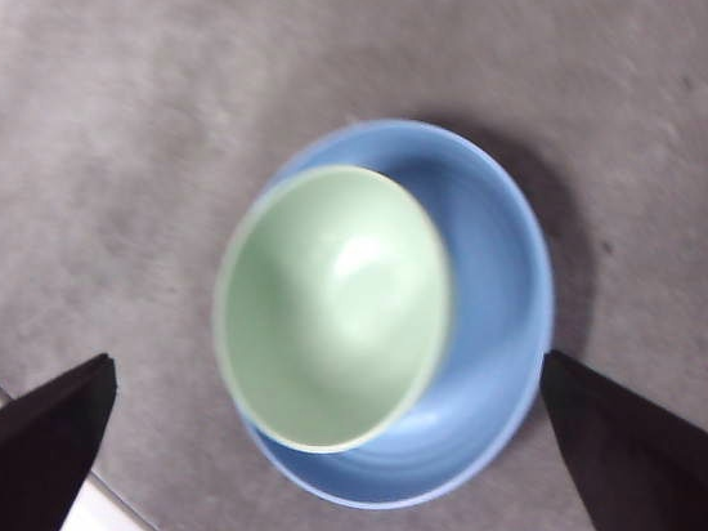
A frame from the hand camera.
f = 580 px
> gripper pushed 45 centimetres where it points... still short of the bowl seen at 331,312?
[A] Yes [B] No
[B] No
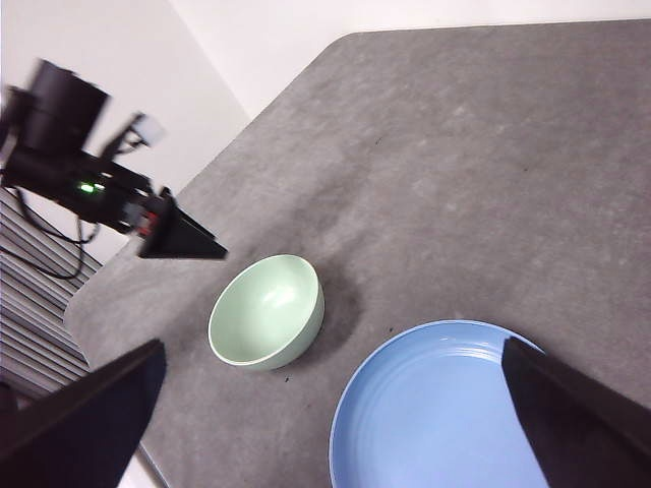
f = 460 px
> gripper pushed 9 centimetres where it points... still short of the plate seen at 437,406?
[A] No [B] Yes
[B] Yes
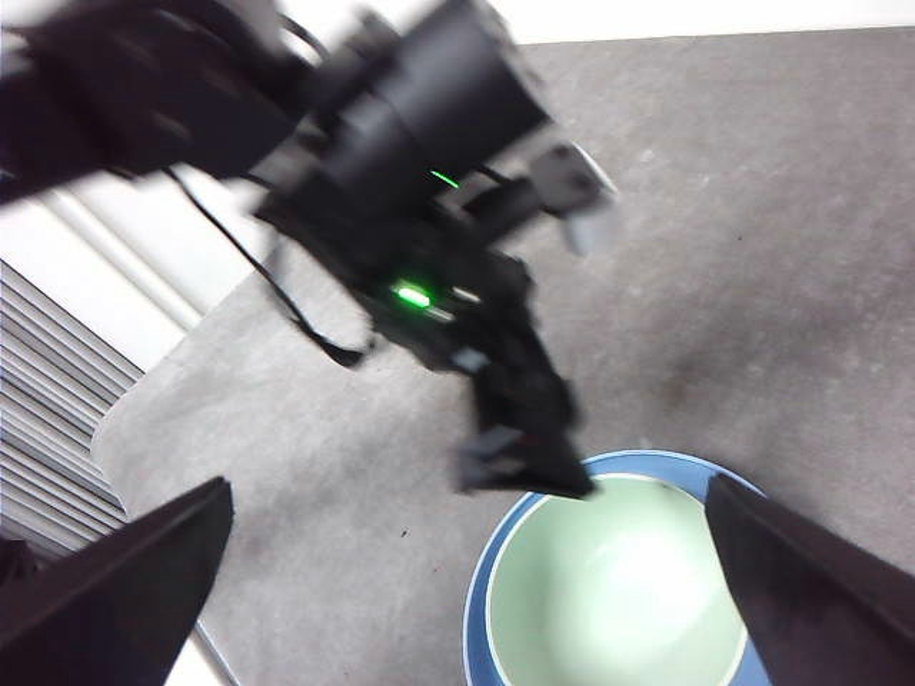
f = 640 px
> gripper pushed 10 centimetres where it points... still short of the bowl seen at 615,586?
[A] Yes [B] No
[A] Yes
